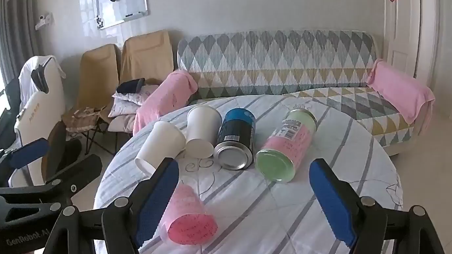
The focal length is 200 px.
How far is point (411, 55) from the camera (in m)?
1.87
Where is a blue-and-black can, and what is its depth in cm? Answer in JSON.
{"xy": [233, 151], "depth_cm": 31.3}
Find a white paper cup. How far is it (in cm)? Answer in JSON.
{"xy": [165, 140], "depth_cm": 33.2}
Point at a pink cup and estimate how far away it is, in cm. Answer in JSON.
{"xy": [185, 222], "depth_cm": 19.4}
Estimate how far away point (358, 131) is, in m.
0.39
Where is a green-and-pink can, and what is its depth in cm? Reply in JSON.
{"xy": [280, 156], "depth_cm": 27.7}
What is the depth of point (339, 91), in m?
1.37
